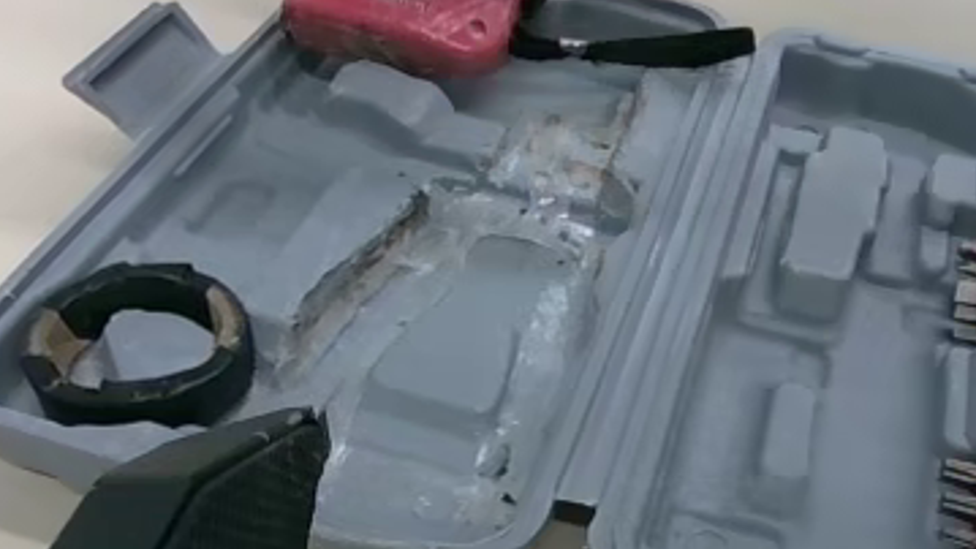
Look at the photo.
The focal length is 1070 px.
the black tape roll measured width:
4.3 centimetres.
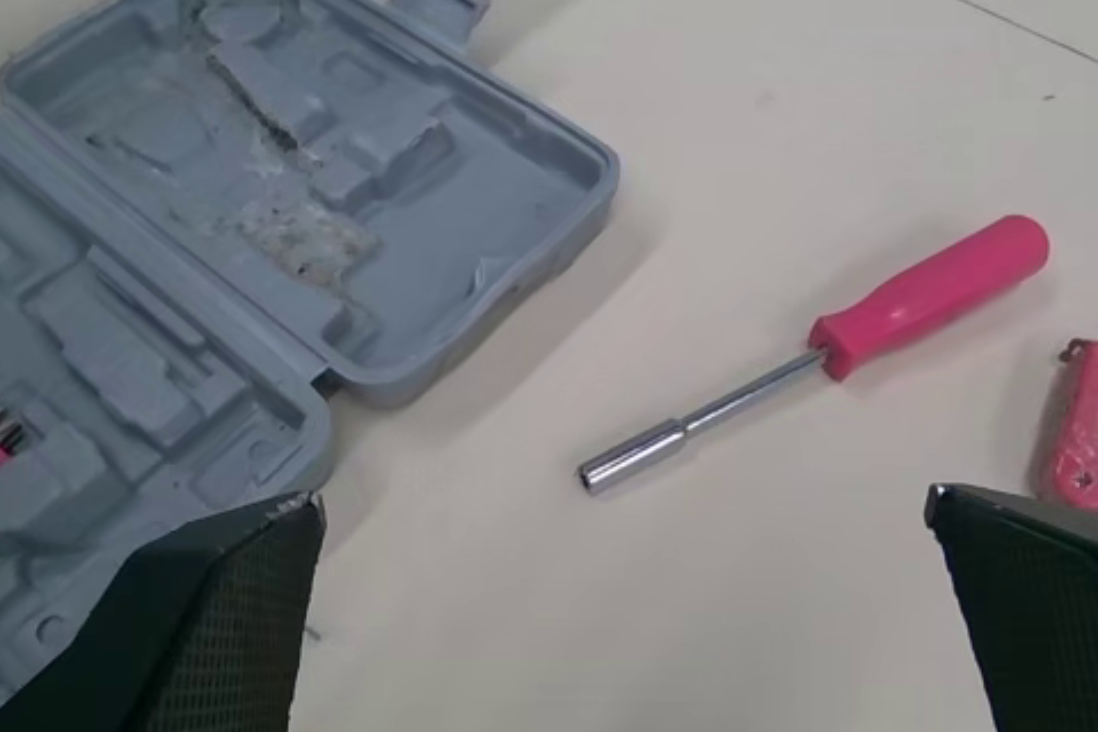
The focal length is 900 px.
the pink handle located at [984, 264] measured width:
2.2 centimetres.
